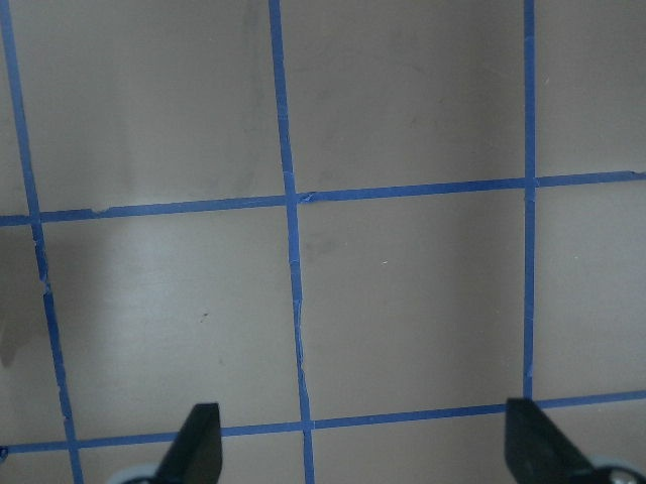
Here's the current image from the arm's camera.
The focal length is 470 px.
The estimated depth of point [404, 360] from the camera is 48.7 cm.
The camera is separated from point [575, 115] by 45.3 cm.
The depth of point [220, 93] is 43.4 cm.
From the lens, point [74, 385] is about 47.3 cm away.
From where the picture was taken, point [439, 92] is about 44.4 cm away.
